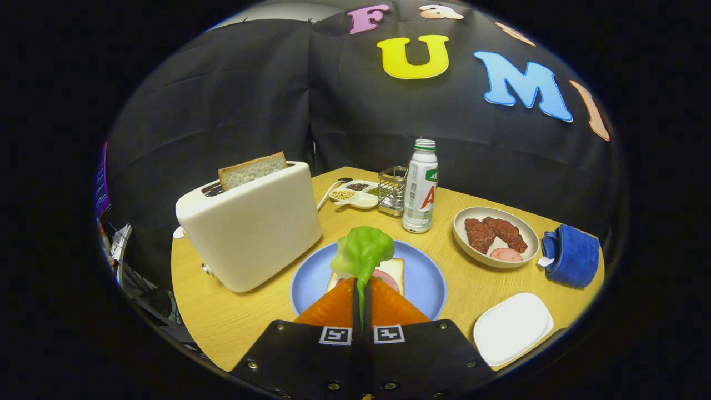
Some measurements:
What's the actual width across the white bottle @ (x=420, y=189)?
59 mm

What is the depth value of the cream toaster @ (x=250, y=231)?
200 mm

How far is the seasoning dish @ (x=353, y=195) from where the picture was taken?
479 mm

